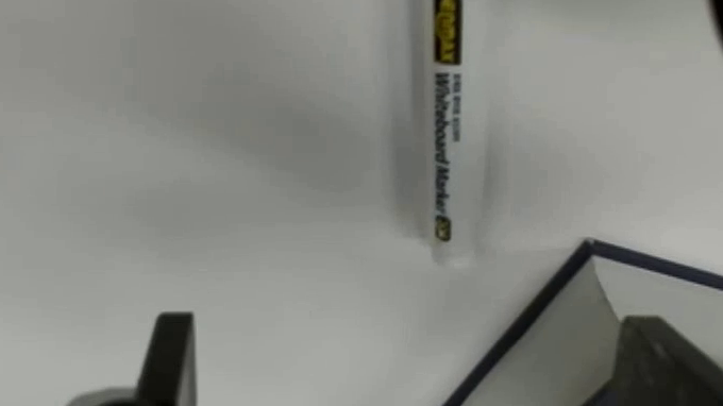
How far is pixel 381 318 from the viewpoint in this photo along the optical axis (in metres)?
0.263

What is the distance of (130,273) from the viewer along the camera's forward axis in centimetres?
24.1

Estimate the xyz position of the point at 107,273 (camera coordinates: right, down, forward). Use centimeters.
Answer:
(-8.1, 2.2, 24.1)

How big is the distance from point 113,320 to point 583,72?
16.4 centimetres

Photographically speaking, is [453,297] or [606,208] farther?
[453,297]

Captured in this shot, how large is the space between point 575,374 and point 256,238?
104 mm

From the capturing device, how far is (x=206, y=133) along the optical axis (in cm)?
20.8

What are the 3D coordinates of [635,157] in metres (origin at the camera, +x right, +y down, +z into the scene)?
(0.074, -0.012, 0.226)

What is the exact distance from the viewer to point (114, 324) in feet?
0.843

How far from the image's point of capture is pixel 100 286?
0.801 feet

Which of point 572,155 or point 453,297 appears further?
point 453,297

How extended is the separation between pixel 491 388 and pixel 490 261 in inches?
2.25

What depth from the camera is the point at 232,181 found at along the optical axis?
22.0 cm

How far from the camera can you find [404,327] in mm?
267

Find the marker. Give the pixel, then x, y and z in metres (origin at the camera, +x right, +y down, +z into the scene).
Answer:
[458,108], at (0.022, -0.022, 0.191)

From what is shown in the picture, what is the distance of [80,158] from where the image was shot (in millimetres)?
211

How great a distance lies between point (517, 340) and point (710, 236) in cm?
6.6

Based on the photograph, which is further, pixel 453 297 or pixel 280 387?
pixel 280 387
